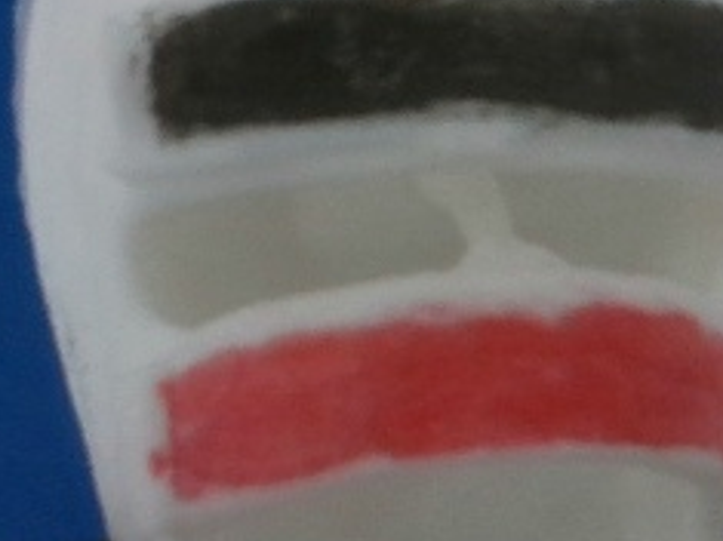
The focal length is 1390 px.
In this photo, does the spot at pixel (118, 275) lie less than 17 centimeters from the point the shot was taken from? Answer in JSON.
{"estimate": true}

Estimate how far the spot at pixel (678, 272) lies from the spot at pixel (321, 327) in the physical scene. Answer in cm. Answer in JSON.
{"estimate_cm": 2.8}

What depth does the camera see the spot at pixel (373, 81) at in cm? Answer in JSON.
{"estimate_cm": 9.3}

What depth does the camera see the spot at pixel (641, 410) at in cm? Answer in JSON.
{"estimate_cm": 9.4}

